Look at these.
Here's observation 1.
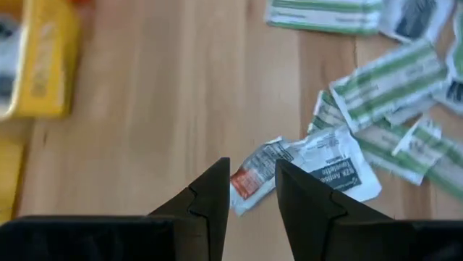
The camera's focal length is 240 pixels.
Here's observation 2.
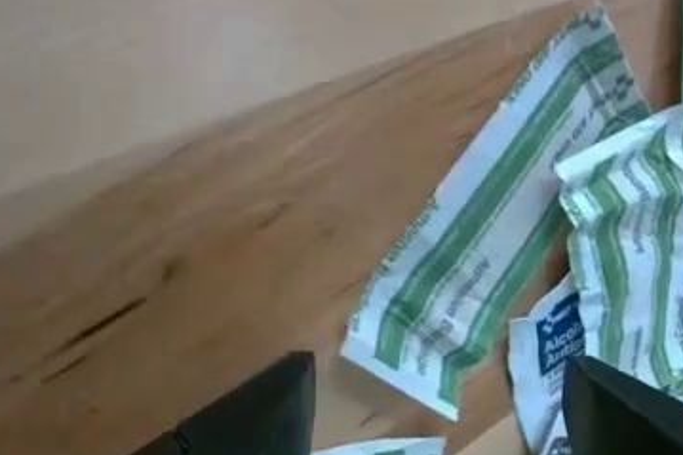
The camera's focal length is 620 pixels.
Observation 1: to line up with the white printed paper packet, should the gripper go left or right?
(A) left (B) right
(B)
